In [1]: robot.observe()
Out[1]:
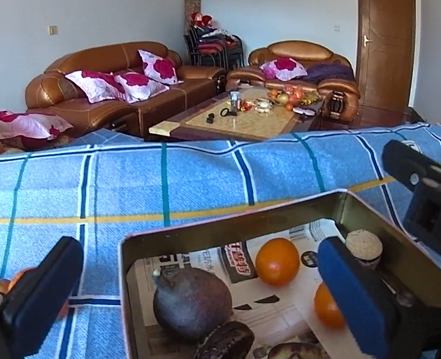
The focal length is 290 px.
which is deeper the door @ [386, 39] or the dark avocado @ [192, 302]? The door
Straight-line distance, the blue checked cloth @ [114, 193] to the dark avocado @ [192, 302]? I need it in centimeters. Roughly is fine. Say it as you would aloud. Fourteen centimetres
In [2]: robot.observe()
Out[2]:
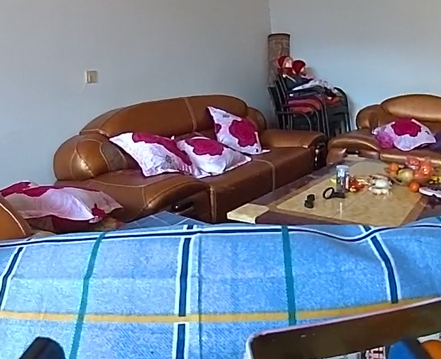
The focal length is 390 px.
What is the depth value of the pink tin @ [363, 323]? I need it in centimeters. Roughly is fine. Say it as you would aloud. Twenty-two centimetres
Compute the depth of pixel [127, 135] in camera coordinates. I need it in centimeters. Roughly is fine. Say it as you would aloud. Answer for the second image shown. Two hundred thirty-six centimetres
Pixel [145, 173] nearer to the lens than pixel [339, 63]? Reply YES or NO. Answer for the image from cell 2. YES
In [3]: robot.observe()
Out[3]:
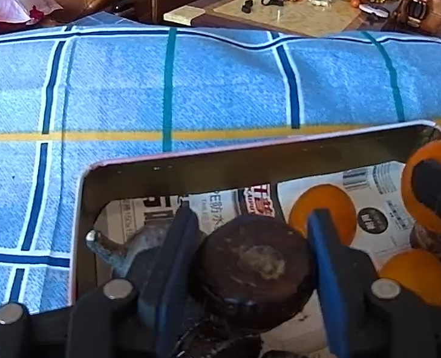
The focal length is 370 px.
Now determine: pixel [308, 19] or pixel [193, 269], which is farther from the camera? Pixel [308, 19]
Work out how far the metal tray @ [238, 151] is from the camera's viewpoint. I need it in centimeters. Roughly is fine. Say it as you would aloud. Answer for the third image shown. Eighteen centimetres
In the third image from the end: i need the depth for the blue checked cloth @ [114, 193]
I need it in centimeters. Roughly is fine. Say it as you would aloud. Twenty-five centimetres
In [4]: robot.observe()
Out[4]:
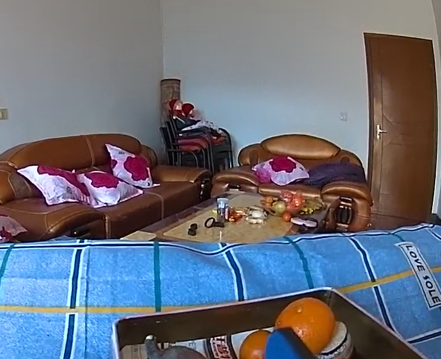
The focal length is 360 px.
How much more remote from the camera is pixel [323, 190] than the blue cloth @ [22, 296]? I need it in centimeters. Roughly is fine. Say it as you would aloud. Two hundred eighty-eight centimetres
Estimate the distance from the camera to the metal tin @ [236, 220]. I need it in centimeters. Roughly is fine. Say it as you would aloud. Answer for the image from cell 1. Twenty-two centimetres
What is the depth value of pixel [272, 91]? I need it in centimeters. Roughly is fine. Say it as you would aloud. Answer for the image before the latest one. Twenty-two centimetres
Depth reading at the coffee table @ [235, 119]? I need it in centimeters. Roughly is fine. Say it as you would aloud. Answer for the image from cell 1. One hundred fifty-eight centimetres
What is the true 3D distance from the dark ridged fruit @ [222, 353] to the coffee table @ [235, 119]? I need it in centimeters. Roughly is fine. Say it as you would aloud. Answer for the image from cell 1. One hundred fifty-one centimetres
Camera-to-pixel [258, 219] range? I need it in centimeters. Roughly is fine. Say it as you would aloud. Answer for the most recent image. One hundred eighty-six centimetres
